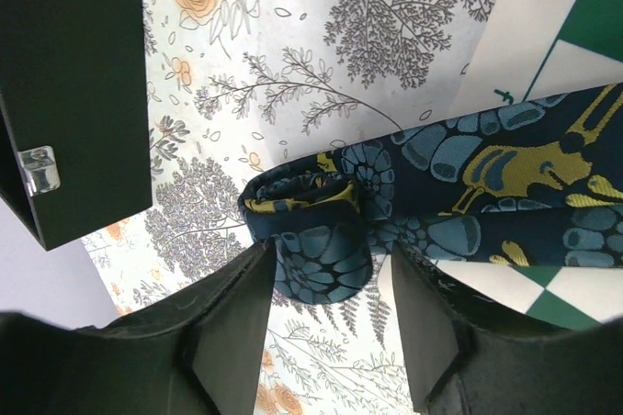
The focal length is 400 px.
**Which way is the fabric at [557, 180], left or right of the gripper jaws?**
Confirmed: right.

